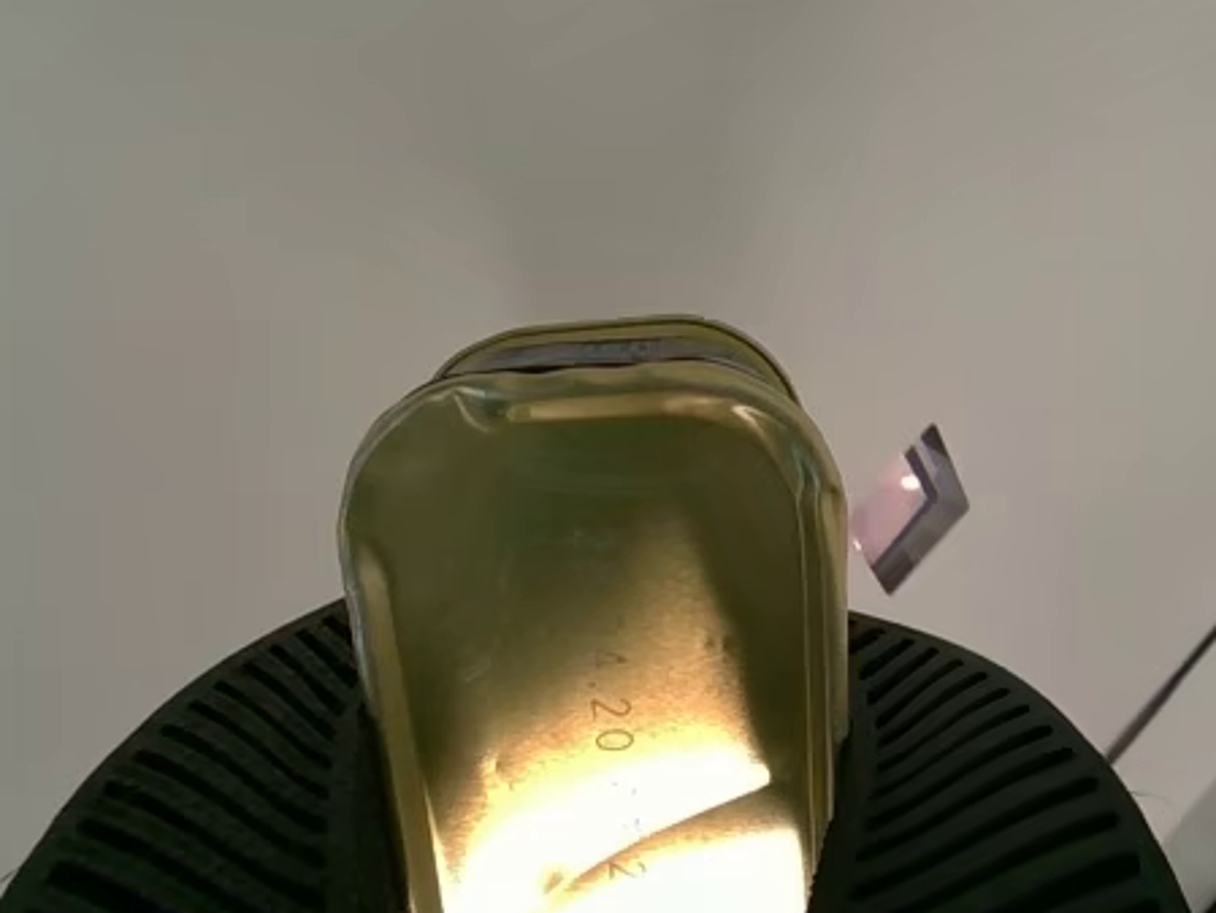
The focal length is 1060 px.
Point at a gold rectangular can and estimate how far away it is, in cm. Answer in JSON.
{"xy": [599, 535], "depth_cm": 10.0}
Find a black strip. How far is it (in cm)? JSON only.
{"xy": [1152, 705], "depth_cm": 73.1}
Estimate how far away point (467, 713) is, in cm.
10.4
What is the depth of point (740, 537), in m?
0.10
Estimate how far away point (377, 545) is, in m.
0.10
